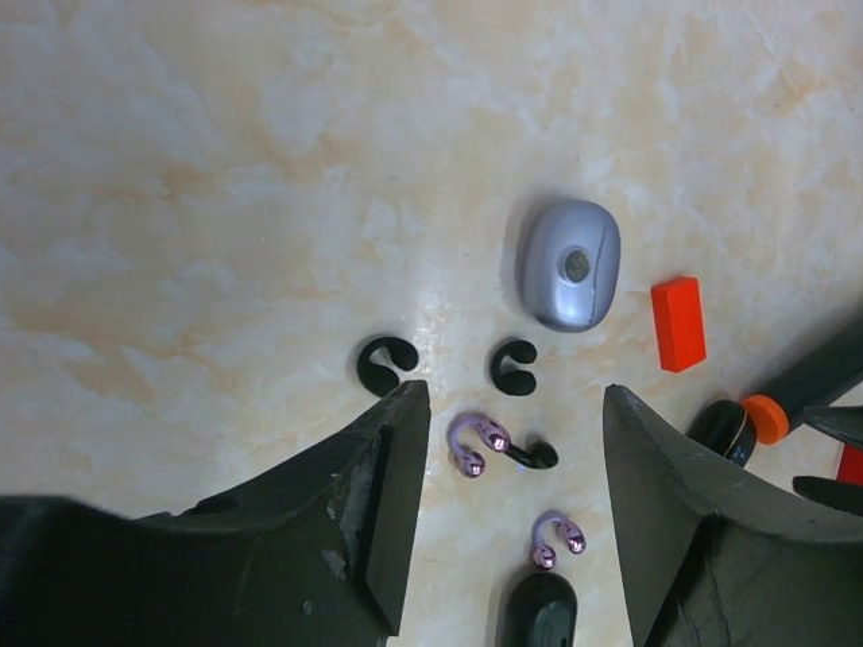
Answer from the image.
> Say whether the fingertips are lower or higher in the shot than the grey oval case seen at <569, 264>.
Lower
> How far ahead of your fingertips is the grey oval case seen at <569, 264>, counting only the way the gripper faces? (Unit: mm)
~110 millimeters
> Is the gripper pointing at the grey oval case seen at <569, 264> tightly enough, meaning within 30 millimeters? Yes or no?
No
